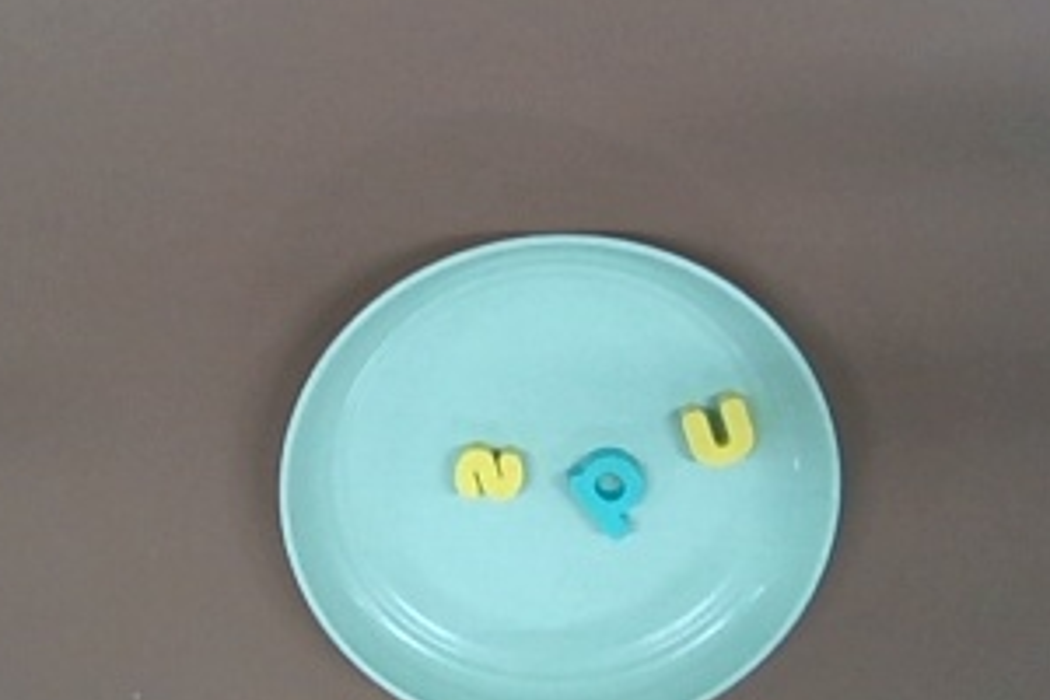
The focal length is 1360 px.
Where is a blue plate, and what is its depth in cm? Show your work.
Position in the image: (586, 607)
Edge pixels: (281, 488), (838, 488)
Apparent span = 838 - 281 = 557 px
Physical span ≈ 19.8 cm
Distance from the camera = focal length × physical span / apparent span = 1360 × 19.8 / 557 = 48.3 cm
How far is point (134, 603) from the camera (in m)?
0.526
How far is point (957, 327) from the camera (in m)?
0.484
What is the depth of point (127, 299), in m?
0.487
